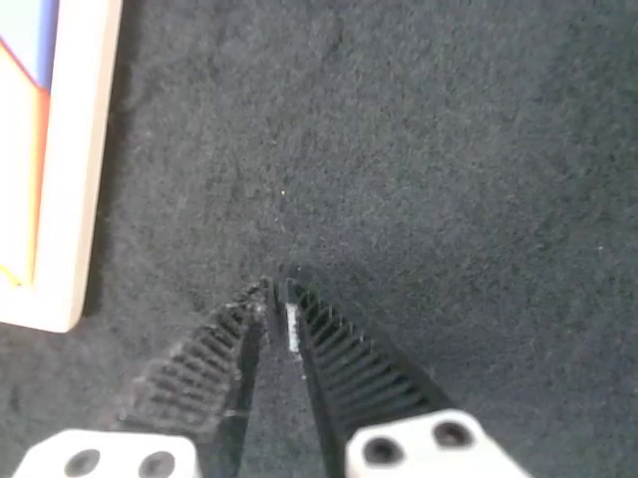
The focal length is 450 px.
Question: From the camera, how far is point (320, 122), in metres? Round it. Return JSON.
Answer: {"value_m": 0.11}

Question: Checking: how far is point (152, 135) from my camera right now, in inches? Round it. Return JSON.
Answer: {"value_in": 4}

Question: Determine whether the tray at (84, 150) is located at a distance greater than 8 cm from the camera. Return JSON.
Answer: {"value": true}

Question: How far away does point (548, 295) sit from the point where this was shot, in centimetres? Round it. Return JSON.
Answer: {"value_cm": 13}

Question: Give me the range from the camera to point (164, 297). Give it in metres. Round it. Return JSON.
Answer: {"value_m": 0.12}

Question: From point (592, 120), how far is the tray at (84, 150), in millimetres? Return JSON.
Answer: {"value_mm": 126}

